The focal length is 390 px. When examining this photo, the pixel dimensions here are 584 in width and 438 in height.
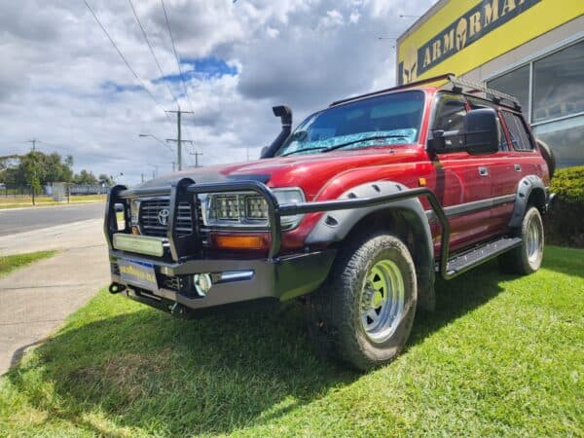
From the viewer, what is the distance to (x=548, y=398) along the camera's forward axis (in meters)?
2.10

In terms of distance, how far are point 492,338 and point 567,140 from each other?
6.75 meters

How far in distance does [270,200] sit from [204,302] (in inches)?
25.5

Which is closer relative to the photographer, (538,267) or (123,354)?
(123,354)

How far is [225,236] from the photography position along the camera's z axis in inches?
89.7

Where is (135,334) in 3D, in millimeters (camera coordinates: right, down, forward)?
(-1311, 968, 3252)

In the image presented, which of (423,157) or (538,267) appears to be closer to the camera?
(423,157)

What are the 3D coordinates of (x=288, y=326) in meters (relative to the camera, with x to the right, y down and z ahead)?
(-0.03, 0.90, 3.24)

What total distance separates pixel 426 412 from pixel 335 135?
2369 mm

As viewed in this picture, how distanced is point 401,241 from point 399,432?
1.18 meters

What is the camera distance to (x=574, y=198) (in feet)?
20.7

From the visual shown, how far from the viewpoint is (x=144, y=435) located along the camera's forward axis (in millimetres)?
1975

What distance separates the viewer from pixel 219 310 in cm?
211

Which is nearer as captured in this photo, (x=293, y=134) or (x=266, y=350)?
(x=266, y=350)

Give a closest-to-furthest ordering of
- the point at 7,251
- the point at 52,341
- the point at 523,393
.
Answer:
1. the point at 523,393
2. the point at 52,341
3. the point at 7,251

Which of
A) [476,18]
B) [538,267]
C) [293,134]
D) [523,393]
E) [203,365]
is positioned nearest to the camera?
[523,393]

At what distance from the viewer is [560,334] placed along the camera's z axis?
285cm

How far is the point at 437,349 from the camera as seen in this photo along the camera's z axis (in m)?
2.70

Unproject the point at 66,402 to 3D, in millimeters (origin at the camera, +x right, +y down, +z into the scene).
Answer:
(-1332, 1084, 2291)

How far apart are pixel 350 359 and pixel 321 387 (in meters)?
0.24

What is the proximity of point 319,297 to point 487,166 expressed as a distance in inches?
100.0

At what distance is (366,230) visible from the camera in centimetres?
257

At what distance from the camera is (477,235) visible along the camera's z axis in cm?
388
